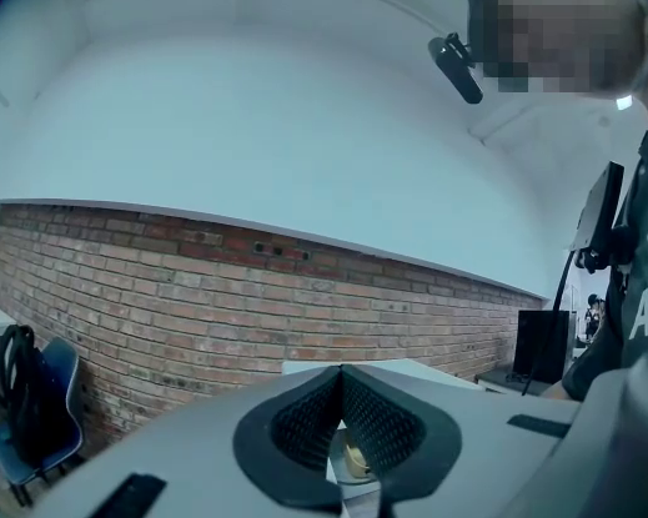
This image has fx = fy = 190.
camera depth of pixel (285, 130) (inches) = 29.6
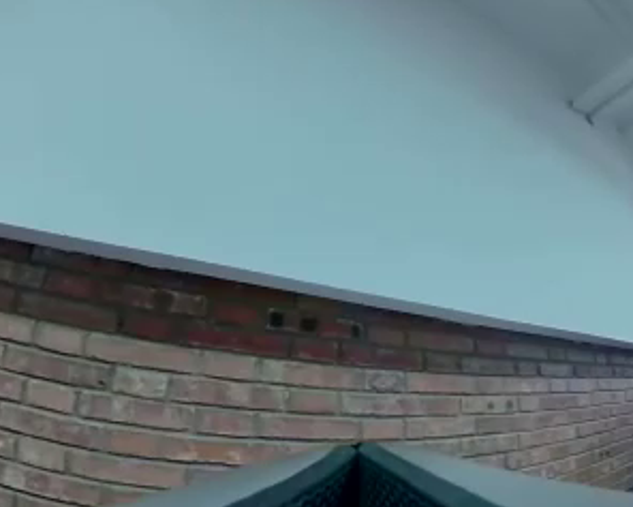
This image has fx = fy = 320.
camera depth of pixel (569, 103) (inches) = 60.2
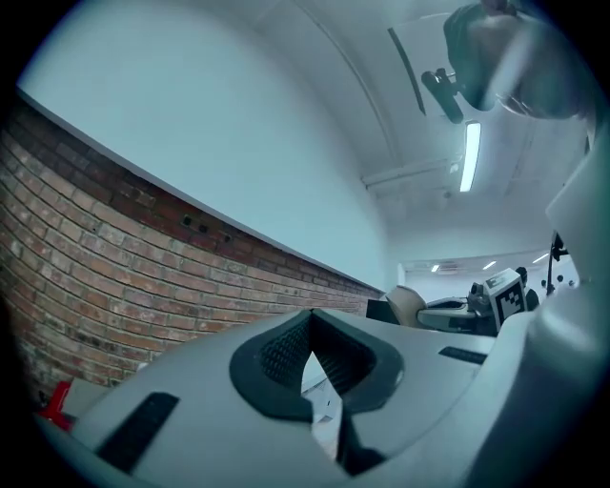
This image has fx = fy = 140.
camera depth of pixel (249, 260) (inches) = 28.2
